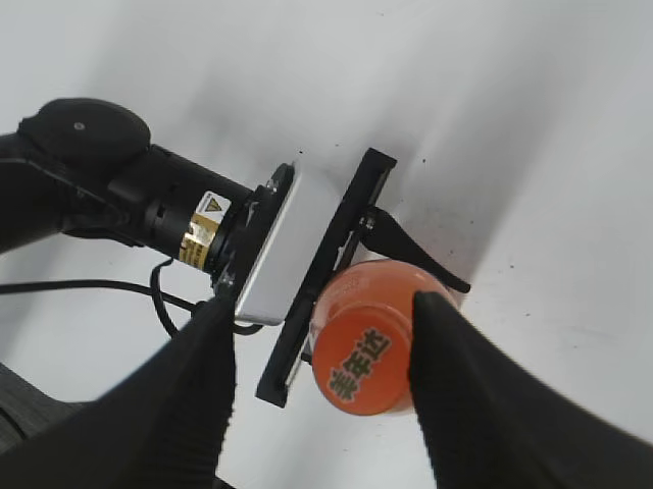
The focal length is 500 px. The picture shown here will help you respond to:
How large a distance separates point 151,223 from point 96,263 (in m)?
0.209

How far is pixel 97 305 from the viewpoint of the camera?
0.442 m

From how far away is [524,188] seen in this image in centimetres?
35.8

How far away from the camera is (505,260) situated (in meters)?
0.360

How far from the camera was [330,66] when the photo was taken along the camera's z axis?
397 mm

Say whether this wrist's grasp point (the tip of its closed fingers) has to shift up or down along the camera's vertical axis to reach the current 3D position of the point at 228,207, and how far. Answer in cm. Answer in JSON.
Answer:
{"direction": "up", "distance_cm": 3.6}

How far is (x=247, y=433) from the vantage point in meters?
0.407

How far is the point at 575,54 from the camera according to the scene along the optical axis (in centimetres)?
35.2

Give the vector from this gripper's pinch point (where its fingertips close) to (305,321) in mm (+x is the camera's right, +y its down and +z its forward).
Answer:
(-12, 29, 161)

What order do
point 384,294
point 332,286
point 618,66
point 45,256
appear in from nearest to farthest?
point 384,294 → point 332,286 → point 618,66 → point 45,256

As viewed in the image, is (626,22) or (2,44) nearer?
(626,22)

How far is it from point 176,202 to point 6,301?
12.18 inches

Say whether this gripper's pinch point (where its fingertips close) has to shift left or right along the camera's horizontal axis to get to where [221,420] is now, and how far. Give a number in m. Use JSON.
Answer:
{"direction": "left", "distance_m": 0.022}

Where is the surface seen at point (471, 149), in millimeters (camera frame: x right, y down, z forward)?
(105, -56, 368)

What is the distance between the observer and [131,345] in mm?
433

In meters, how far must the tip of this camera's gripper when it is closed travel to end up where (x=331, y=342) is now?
0.022

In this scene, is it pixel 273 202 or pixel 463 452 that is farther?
pixel 273 202

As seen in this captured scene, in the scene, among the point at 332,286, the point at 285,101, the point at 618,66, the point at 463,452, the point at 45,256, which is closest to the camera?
the point at 463,452

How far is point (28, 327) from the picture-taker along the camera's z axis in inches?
18.23

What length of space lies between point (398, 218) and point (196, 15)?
245 millimetres

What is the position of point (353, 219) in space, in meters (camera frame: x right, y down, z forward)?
(0.014, -0.004, 0.281)

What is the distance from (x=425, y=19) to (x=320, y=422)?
31.9cm

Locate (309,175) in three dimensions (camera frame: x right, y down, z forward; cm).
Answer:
(-0.8, -2.1, 20.7)

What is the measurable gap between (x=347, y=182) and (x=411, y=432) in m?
0.194

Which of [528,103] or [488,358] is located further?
[528,103]

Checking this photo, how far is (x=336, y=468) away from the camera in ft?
1.275

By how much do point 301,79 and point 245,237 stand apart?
8.81 inches
